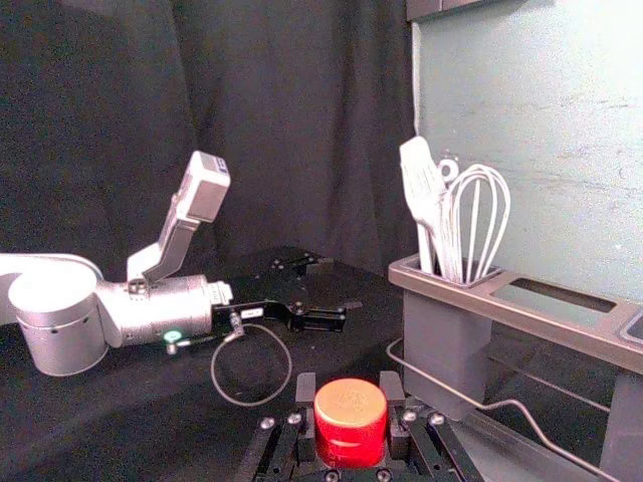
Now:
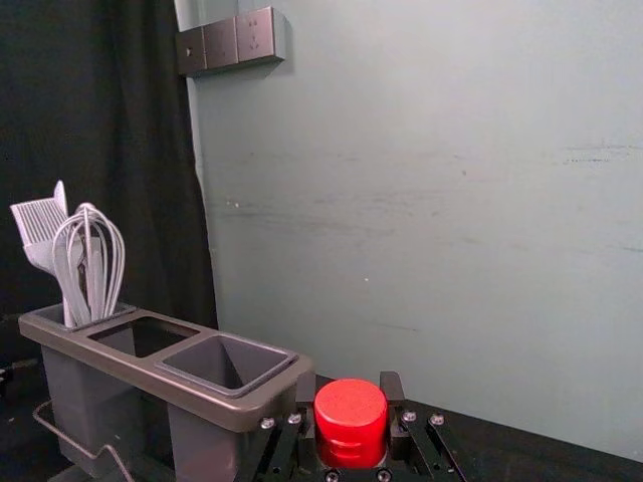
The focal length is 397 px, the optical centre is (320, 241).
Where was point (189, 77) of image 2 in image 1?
[415, 22]
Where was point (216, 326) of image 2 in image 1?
hidden
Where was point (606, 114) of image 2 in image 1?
out of view
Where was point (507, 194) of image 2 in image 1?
out of view
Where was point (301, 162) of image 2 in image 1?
[547, 110]
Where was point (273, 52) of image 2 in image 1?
out of view
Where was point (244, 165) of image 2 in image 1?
[471, 115]
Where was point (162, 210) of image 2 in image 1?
[379, 162]
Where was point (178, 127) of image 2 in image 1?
[401, 76]
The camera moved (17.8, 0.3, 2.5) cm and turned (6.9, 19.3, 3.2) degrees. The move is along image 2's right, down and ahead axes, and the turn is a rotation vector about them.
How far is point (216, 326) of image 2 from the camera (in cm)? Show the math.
In image 1: hidden, so can't triangulate
Estimated depth ≈ 100.4 cm
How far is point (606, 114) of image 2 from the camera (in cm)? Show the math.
In image 1: out of view, so can't triangulate
Estimated depth ≈ 55.5 cm
